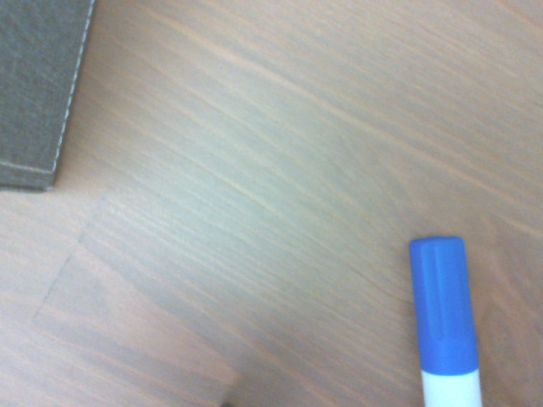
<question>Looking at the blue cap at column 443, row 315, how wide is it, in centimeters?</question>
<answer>About 1.5 centimeters, judging by the image.</answer>
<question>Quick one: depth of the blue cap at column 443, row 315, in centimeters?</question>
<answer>The blue cap at column 443, row 315 sits about 13.8 centimeters away.</answer>
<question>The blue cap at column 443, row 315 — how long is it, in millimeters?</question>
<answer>That's around 37 millimeters.</answer>
